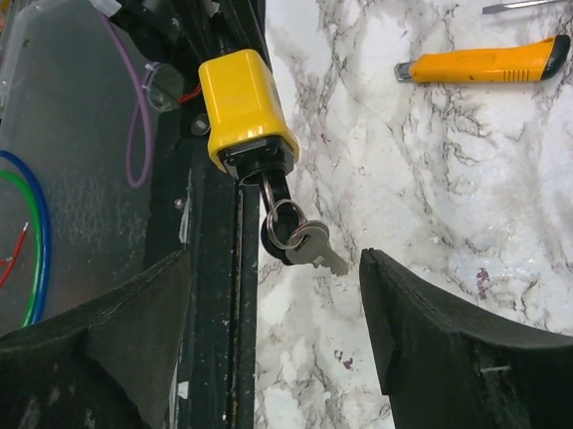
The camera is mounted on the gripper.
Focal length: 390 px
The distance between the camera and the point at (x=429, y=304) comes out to 8.9 centimetres.
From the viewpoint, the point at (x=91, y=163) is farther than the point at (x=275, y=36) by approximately 8.6 centimetres.
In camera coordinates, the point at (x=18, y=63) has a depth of 73.3 centimetres.
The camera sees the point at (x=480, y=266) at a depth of 31.4 centimetres.
